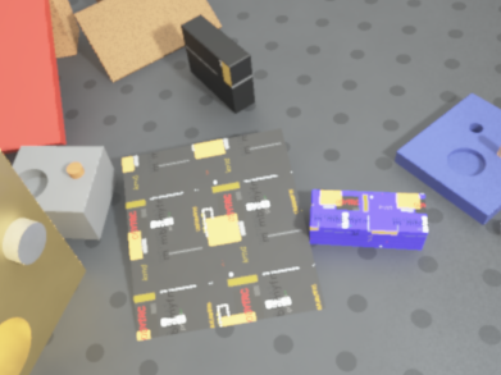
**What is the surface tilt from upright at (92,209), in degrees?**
approximately 0°

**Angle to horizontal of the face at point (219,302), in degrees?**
approximately 10°

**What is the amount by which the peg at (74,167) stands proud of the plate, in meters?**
approximately 0.007 meters

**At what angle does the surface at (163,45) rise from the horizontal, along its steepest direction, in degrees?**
approximately 33°

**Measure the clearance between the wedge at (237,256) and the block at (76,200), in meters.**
approximately 0.011 meters

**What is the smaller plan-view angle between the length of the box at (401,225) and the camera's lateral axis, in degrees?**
approximately 6°

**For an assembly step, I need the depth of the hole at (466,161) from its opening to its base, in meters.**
approximately 0.005 meters

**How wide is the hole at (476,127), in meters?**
approximately 0.011 meters

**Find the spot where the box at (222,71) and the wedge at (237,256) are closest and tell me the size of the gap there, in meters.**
approximately 0.049 meters

